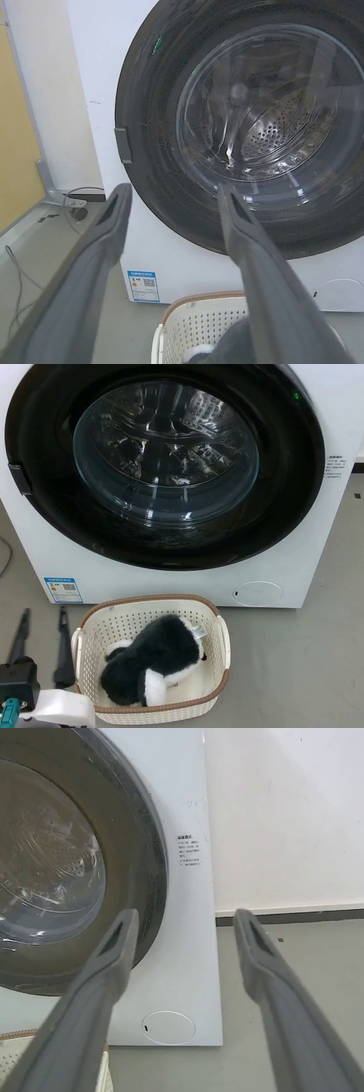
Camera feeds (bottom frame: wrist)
(1) Depth to the plain white wall at x=358, y=802, please. Measure in centimetres. Round it.
Solution: 80
(2) Give me the depth of point x=149, y=906. Measure in centimetres. Round it.
Solution: 40
(3) Say which is more distant from the camera: point x=70, y=873 or point x=189, y=754.
Solution: point x=70, y=873
(4) Depth reading at point x=208, y=977, in centimetres? Round it.
Solution: 51
(5) i need the depth for point x=95, y=895
Measure in centimetres. Round it.
Solution: 48
(6) Range to point x=335, y=908, in centimetres? Round it.
Solution: 97
(7) Estimate depth: point x=41, y=916. Measure in centimetres. Round it.
Solution: 53
(8) How far does point x=335, y=908 sit from the plain white wall at x=358, y=802, in centimetres? Round it.
Solution: 36
